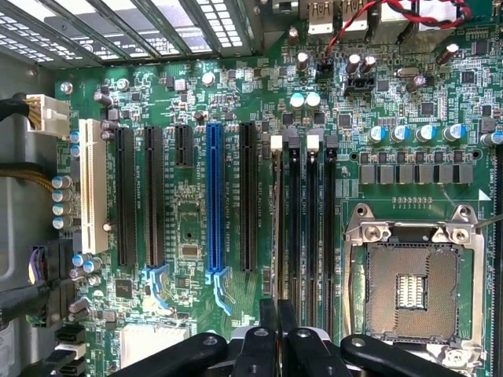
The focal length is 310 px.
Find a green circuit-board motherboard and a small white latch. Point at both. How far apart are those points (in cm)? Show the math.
Green circuit-board motherboard: at (368, 196), depth ≈ 18.3 cm
Small white latch: at (276, 143), depth ≈ 17.3 cm
Difference across the image ≈ 6.4 cm
Depth difference = 18.3 - 17.3 = 1.0 cm
Straight-line distance = sqrt(difference across the image^2 + depth difference^2) = sqrt(6.4^2 + 1.0^2) = 6.5 cm
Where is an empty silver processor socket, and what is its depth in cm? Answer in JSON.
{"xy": [409, 286], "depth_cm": 18.1}
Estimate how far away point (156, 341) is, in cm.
20.1
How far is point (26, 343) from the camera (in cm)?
20.3
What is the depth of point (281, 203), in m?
0.189
